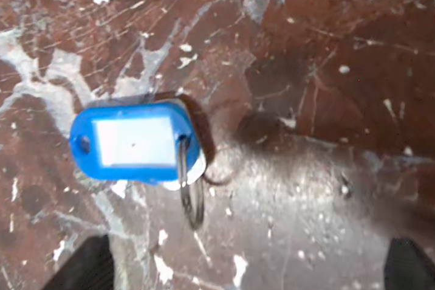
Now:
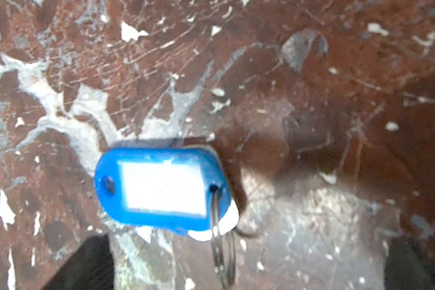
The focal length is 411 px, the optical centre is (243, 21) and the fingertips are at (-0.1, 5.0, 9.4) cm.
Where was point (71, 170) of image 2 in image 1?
[47, 134]
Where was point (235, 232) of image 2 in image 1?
[203, 180]
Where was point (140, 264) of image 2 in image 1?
[115, 221]
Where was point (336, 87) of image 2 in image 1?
[293, 35]
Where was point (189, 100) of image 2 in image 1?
[159, 57]
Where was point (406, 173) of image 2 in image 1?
[357, 112]
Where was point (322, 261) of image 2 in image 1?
[284, 202]
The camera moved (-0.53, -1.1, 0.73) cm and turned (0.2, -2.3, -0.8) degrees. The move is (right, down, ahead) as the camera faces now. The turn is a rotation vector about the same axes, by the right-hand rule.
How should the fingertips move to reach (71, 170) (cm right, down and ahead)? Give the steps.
Match in image 1: (47, 134)
Lens distortion: small
Corrected for the turn = (47, 134) rotated by (-0.2, 2.3, 0.8) degrees = (65, 131)
Shift in y = 131 - 170 = -39 px
Pixels from centre = 131 - 21 = 110 px
Depth = (focal length * move down - pixels from centre * move ahead) / shift = (411 * (-1.1) - 110 * 0.73) / (-39) = (-452.1 - 80.3) / (-39) = -532.4 / (-39) = 13.7 cm
Right of the camera ≈ -5.7 cm
Down from the camera ≈ 4.6 cm
Offset = (right, down, depth) - fingertips = (-5.7, 4.6, 13.7) - (-0.1, 5.0, 9.4) = (-5.6, -0.4, 4.3) cm
Between the fingers? no
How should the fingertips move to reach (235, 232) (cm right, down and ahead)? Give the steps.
Match in image 1: (203, 180)
Lens distortion: small
Corrected for the turn = (203, 180) rotated by (-0.2, 2.3, 0.8) degrees = (217, 181)
Shift in y = 181 - 232 = -51 px
Pixels from centre = 181 - 21 = 160 px
Depth = (focal length * move down - pixels from centre * move ahead) / shift = (411 * (-1.1) - 160 * 0.73) / (-51) = (-452.1 - 116.8) / (-51) = -568.9 / (-51) = 11.2 cm
Right of the camera ≈ -0.2 cm
Down from the camera ≈ 5.4 cm
Offset = (right, down, depth) - fingertips = (-0.2, 5.4, 11.2) - (-0.1, 5.0, 9.4) = (-0.1, 0.4, 1.8) cm
Between the fingers? maybe
